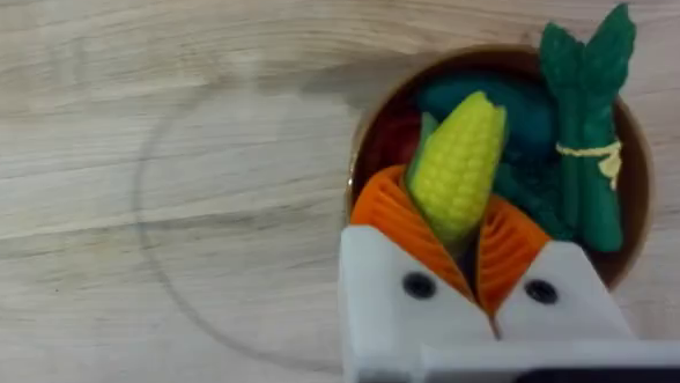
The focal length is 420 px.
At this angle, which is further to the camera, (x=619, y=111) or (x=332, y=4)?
(x=332, y=4)

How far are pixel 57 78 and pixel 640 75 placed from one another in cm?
42.8

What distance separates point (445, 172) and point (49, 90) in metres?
0.317

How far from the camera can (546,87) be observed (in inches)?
8.59

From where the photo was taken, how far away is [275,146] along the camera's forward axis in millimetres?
311

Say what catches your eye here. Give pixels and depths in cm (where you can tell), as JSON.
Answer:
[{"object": "vegetable", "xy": [459, 161], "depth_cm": 17.0}, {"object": "bucket", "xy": [369, 122]}]

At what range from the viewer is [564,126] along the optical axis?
200mm

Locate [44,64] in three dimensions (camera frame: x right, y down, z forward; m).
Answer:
(-0.231, -0.099, 0.324)

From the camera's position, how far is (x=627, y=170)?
0.206 metres

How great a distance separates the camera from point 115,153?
0.319m

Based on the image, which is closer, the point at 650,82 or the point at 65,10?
the point at 650,82

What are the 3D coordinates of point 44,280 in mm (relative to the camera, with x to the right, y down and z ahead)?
(-230, 69, 321)

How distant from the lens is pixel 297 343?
0.308 metres

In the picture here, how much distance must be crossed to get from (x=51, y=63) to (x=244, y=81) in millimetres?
155

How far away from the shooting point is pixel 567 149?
0.662 feet

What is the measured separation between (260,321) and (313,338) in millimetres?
41

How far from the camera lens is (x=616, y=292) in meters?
0.296

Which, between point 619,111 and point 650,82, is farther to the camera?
point 650,82
